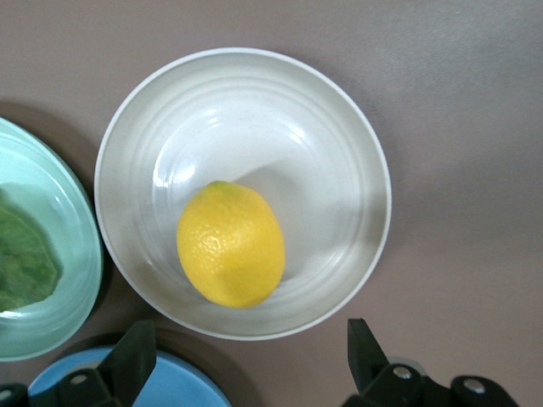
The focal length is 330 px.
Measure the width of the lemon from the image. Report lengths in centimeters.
6.4 centimeters

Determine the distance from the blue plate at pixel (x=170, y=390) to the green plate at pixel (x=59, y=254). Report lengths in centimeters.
14.0 centimeters

